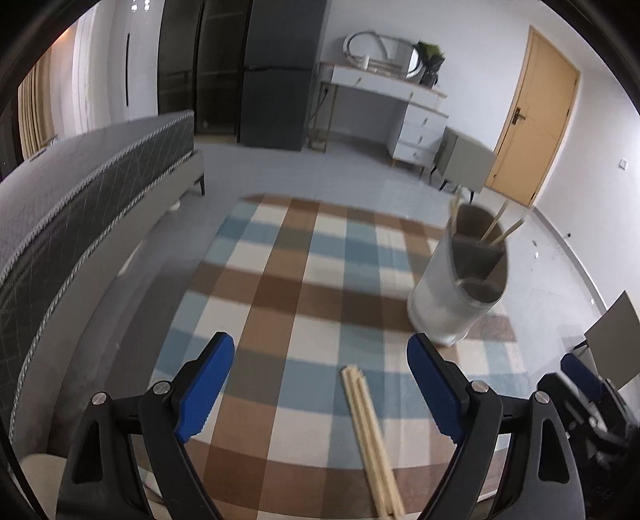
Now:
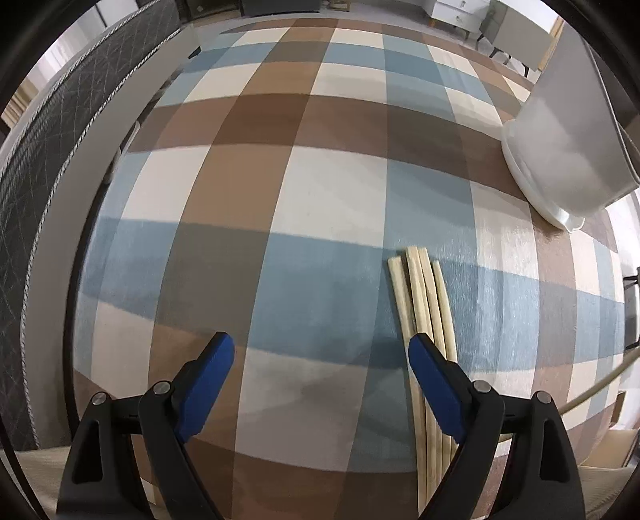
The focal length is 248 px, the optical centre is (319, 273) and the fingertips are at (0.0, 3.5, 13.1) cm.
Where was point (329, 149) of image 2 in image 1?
[312, 317]
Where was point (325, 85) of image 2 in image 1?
[310, 274]
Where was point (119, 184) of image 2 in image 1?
[188, 310]
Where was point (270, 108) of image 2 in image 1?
[281, 288]
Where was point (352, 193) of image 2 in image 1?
[323, 341]
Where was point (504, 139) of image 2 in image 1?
[408, 301]
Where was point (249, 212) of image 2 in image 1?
[275, 346]
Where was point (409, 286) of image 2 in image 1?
[349, 383]
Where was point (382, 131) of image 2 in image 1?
[339, 308]
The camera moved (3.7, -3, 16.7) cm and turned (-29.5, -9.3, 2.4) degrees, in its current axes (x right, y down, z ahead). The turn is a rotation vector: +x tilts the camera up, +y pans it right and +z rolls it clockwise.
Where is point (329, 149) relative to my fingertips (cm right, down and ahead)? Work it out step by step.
Same point in image 1: (312, 317)
Lens distortion: too large to triangulate
Estimated depth ≈ 14.7 cm
Right of the camera ≈ 0.6 cm
Down from the camera ≈ -8.1 cm
From the fingertips = (right, down, depth) − fingertips = (0.6, -8.1, 14.7) − (0.0, 3.5, 13.1) = (0.6, -11.6, 1.6) cm
Between the fingers? no
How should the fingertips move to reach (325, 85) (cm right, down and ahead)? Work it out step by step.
Same point in image 1: (310, 274)
Lens distortion: too large to triangulate
Estimated depth ≈ 16.5 cm
Right of the camera ≈ 0.5 cm
Down from the camera ≈ -15.9 cm
From the fingertips = (right, down, depth) − fingertips = (0.5, -15.9, 16.5) − (0.0, 3.5, 13.1) = (0.5, -19.4, 3.4) cm
Between the fingers? no
